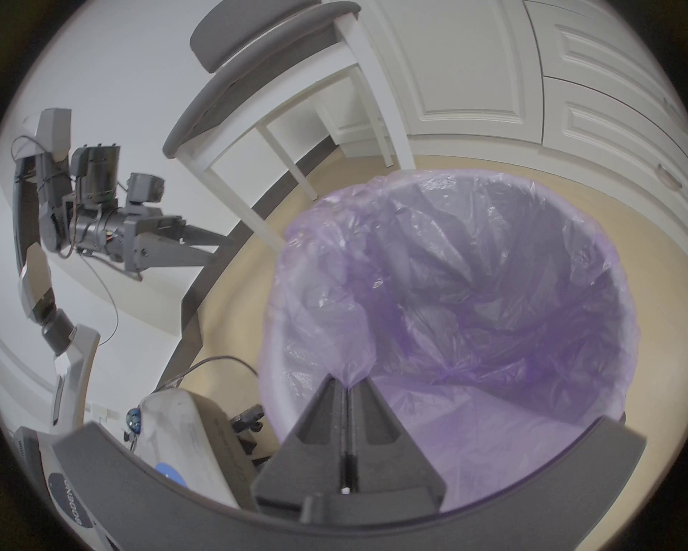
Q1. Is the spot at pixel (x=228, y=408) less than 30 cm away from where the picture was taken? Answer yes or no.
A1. no

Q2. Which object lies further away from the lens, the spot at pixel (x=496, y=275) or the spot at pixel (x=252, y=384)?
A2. The more distant is the spot at pixel (x=252, y=384).

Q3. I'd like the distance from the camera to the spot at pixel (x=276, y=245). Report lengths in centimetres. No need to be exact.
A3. About 44 cm.

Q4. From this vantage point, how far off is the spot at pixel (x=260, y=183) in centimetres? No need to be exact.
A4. Estimated at 82 cm.

